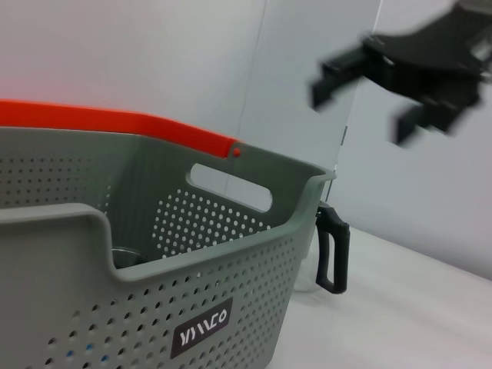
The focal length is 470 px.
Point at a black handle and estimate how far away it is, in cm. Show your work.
Position in the image: (328, 223)
Opposite edges: (332, 207), (332, 293)
Span in the image = 293 - 207 = 86 px
True span: about 11.0 cm
Distance from the camera = focal length * true span / span in the image = 470 * 11.0 / 86 = 60.1 cm
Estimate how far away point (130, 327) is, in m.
0.240
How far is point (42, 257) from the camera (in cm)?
18.5
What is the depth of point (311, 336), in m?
0.524
